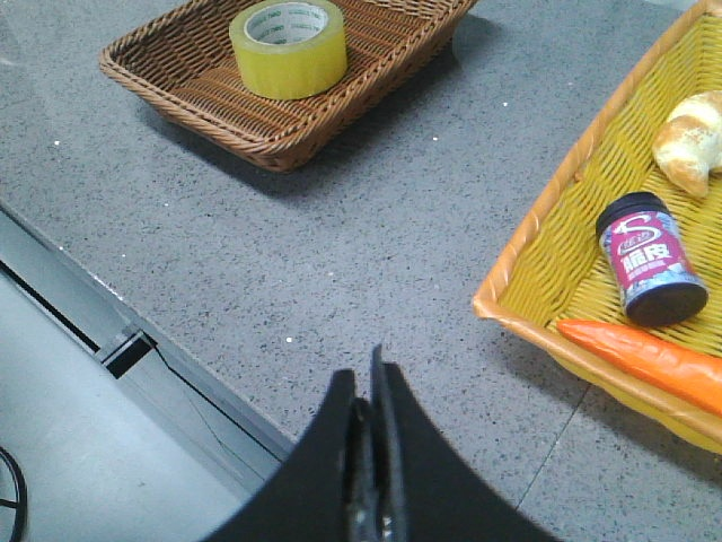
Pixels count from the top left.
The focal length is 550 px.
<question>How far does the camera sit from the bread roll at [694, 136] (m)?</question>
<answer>Roughly 0.414 meters</answer>
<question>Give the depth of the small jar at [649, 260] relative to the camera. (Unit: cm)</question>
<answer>Roughly 34.3 centimeters</answer>
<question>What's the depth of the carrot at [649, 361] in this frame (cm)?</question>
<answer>Roughly 31.8 centimeters</answer>
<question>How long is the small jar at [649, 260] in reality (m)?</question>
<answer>Roughly 0.088 meters</answer>
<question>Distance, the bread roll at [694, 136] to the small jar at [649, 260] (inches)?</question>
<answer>Roughly 5.3 inches</answer>
